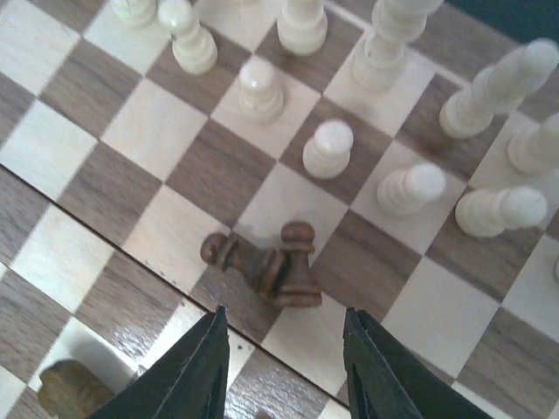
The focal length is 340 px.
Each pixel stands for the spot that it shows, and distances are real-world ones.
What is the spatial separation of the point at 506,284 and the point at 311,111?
9.1cm

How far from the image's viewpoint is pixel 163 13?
0.10 metres

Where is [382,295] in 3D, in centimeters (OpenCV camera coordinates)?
(3.7, 2.9, 11.8)

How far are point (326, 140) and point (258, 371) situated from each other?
0.266ft

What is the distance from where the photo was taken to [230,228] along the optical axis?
0.12 meters

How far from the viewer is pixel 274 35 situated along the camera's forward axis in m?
0.13

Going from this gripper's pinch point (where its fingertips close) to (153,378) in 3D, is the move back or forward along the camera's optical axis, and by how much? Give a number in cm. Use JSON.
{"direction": "back", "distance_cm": 3.7}

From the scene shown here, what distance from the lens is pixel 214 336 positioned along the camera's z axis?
0.08 metres

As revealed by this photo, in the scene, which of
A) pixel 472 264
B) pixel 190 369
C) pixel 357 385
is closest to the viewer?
pixel 190 369

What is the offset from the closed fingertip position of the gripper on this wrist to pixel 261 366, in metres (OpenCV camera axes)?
(-0.008, 0.021, 0.022)

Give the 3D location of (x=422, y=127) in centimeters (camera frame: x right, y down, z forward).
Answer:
(5.3, -3.0, 12.3)

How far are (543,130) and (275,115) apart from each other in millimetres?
85

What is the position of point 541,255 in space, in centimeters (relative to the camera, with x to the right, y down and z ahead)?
(9.2, 1.6, 11.7)

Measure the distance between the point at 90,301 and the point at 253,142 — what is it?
0.271 feet

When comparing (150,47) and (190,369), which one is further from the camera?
(150,47)

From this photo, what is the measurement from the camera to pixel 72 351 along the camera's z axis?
0.12 m

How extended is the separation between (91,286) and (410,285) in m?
0.11

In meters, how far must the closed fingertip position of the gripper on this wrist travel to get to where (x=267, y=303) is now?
0.02

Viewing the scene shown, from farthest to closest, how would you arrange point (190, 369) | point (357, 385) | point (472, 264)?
point (472, 264) > point (357, 385) > point (190, 369)

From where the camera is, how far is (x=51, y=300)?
12.3 cm

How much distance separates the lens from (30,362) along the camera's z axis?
122 millimetres

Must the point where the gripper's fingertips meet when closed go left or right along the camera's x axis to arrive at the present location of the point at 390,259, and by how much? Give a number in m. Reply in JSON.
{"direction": "right", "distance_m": 0.037}

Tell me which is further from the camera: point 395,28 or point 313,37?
point 313,37

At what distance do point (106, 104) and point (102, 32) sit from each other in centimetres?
2.9

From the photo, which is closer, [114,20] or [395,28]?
[395,28]

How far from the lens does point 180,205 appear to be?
0.12 m

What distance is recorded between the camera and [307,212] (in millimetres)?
122
